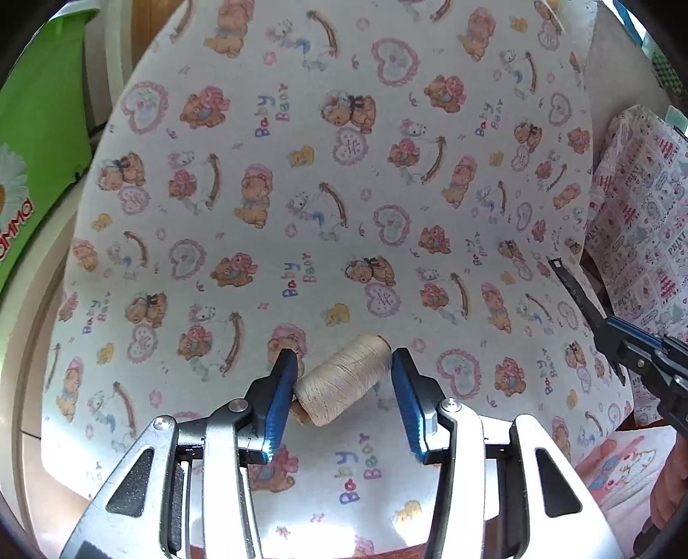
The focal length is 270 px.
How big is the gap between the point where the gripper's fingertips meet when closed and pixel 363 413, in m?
0.04

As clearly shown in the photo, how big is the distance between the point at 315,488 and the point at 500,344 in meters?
0.16

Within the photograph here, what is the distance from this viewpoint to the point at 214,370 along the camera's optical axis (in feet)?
0.45

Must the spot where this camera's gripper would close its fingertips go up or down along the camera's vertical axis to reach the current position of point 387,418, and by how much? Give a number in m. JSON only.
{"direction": "down", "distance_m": 0.039}

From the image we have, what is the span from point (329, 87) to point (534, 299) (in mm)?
250

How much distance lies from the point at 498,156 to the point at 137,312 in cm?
31.7

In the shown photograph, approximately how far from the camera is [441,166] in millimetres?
185

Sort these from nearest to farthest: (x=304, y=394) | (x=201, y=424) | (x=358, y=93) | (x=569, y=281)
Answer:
(x=201, y=424) < (x=304, y=394) < (x=358, y=93) < (x=569, y=281)

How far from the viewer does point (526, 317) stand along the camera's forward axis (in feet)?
0.63

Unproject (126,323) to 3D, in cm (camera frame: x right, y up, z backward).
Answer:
(-15.3, -2.6, -14.0)

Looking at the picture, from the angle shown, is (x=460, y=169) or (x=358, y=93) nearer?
(x=358, y=93)

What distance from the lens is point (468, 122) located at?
0.522 ft

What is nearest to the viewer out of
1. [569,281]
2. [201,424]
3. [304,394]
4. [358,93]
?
[201,424]

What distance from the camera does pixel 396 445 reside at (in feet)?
0.41

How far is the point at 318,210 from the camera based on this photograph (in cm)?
19.6

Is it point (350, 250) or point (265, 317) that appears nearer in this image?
point (265, 317)

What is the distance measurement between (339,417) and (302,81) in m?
0.21

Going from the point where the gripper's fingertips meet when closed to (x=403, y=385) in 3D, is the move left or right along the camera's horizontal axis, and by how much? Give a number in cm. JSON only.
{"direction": "right", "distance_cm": 2.4}

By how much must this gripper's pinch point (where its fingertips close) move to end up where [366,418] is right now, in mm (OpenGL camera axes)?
(14, -38, -2)

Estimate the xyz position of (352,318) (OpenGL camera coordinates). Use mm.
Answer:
(7, -20, -170)

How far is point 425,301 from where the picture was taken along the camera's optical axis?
18.6 cm

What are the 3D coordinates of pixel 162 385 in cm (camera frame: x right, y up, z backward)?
(-10.7, -5.9, -12.3)

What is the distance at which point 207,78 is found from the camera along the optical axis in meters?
0.11

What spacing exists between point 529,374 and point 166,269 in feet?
0.96

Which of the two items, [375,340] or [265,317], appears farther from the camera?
[265,317]

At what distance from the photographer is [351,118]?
15.5cm

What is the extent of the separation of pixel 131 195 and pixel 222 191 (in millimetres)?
74
